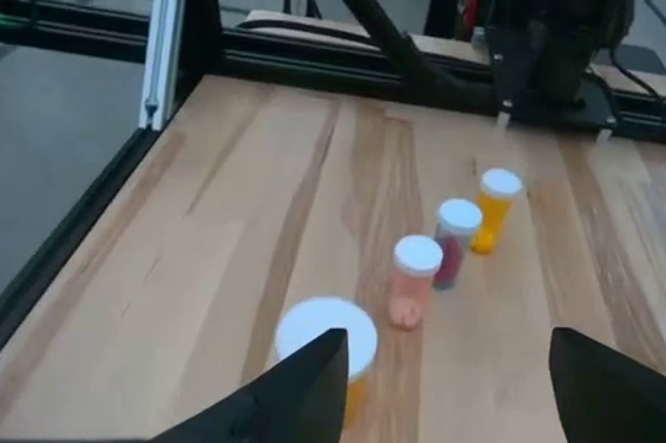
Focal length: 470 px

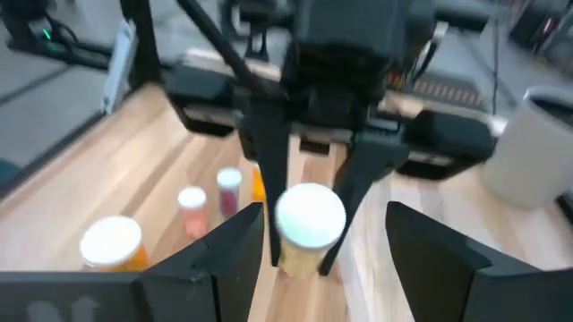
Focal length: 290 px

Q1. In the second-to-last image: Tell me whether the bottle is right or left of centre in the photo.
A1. right

